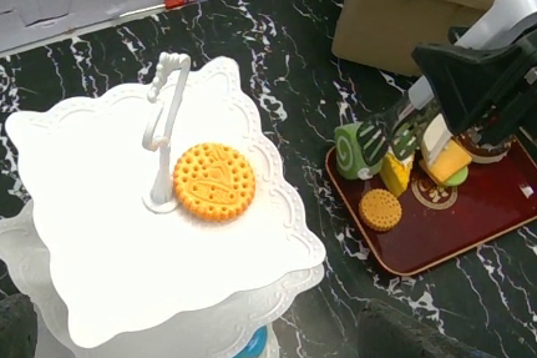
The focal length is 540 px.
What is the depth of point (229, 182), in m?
0.311
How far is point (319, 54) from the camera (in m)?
0.685
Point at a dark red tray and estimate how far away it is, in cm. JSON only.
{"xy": [452, 221], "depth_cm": 61.0}
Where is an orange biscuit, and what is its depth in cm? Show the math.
Pixel: (214, 185)
Endpoints: (173, 182), (254, 182)
Size in the image = 254 - 173 = 81 px
Real size ≈ 4.7 cm
Distance from the camera = focal length · real size / size in the image = 540 · 4.7 / 81 = 31.3 cm
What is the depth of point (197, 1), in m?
0.700
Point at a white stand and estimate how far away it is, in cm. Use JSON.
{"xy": [171, 283], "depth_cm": 29.0}
